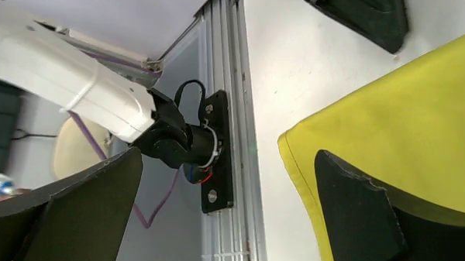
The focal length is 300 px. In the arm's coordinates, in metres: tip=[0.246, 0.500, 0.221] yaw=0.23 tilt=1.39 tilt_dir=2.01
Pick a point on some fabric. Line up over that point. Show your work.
Fabric: at (411, 128)
Where the gripper would land: (397, 200)
Error right in the image ~ 0.041 m
Error up in the image ~ 0.043 m
Image right, in the arm's axes = (cos(yaw), sin(yaw)) = (cos(0.23), sin(0.23)) = (0.974, 0.228)
Image up, in the arm's axes = (-sin(yaw), cos(yaw)) = (-0.228, 0.974)
Move = error right * image right + error up * image up = 0.041 * (0.974, 0.228) + 0.043 * (-0.228, 0.974) = (0.030, 0.051) m
Target = tip + move = (0.246, 0.500) + (0.030, 0.051) = (0.276, 0.551) m
Length of the move = sqrt(0.030**2 + 0.051**2) = 0.059 m
Lined up already (within 0.02 m)? 0.059 >= 0.02, so no
